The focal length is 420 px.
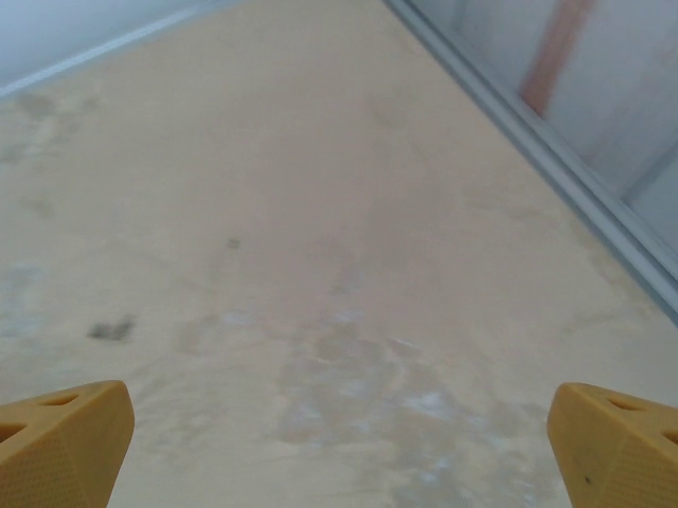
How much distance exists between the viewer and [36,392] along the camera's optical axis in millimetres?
271

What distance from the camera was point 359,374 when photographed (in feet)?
0.842

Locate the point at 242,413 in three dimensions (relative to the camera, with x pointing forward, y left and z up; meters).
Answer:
(0.253, 0.058, -0.099)

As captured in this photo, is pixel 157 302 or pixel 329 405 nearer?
pixel 329 405

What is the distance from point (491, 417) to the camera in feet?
0.785

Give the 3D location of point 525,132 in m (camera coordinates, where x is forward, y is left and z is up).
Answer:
(0.324, -0.148, 0.093)

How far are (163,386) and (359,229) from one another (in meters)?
0.166

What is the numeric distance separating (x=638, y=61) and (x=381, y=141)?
0.571 feet

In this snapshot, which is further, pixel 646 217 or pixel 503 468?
pixel 646 217

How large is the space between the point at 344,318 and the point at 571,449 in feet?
0.628

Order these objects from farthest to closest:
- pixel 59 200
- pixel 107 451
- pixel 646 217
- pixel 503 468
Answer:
pixel 59 200
pixel 646 217
pixel 503 468
pixel 107 451

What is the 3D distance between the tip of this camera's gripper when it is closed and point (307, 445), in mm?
169

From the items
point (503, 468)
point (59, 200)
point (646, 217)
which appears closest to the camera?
point (503, 468)

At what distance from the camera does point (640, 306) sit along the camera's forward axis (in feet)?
0.840

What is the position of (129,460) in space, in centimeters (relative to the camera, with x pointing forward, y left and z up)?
(24.5, 12.2, -12.4)

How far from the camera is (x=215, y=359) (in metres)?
0.269

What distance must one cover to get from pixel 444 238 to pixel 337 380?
0.120 m

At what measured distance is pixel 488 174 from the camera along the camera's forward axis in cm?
30.6

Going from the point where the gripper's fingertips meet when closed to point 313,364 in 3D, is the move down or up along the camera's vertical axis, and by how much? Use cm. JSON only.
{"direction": "down", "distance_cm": 3.7}

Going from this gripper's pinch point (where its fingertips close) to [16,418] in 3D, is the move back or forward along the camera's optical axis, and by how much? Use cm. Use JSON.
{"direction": "back", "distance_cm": 2.0}

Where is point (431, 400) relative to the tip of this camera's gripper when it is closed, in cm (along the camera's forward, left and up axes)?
(15.3, -5.6, -5.4)

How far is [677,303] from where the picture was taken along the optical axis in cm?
25.5

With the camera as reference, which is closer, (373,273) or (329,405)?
(329,405)

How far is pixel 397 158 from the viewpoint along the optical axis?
319 millimetres

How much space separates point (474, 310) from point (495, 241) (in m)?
0.052

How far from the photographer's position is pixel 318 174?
1.050 feet

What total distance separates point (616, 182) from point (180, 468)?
1.188ft
